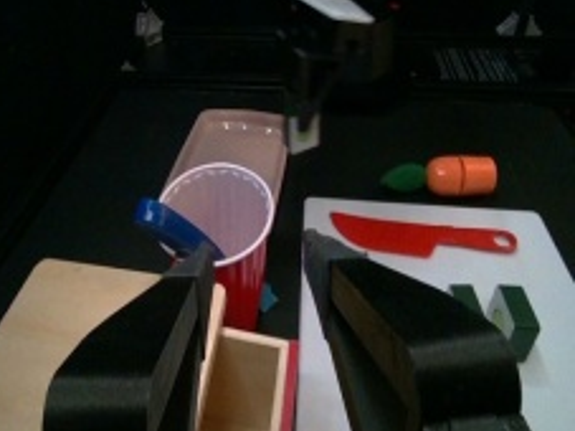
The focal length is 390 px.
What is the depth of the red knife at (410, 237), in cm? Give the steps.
Real size ≈ 18.4 cm
Edges: (339, 231), (518, 248)
Apparent size = √((518 - 339)² + (248 - 231)²) = 180 px
Depth = focal length × real size / apparent size = 390 × 18.4 / 180 = 39.9 cm
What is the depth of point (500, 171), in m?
0.49
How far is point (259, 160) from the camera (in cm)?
52.7
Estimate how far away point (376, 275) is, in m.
0.10
